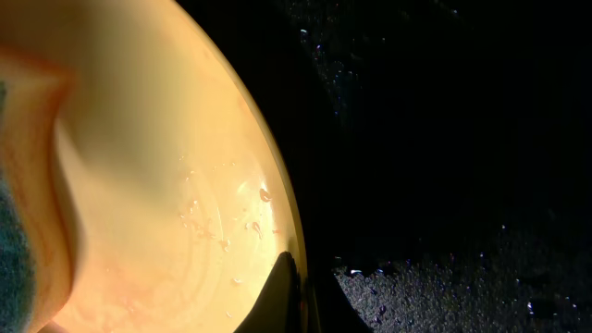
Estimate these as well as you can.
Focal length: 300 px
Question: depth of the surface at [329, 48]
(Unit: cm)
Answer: 8 centimeters

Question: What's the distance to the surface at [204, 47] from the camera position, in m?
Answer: 0.09 meters

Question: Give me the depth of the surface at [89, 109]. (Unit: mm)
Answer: 114 millimeters

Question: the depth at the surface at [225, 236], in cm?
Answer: 11 centimeters

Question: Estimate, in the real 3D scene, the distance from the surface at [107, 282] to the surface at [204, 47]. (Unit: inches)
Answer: 4 inches

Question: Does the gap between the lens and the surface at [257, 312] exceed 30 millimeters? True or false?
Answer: true

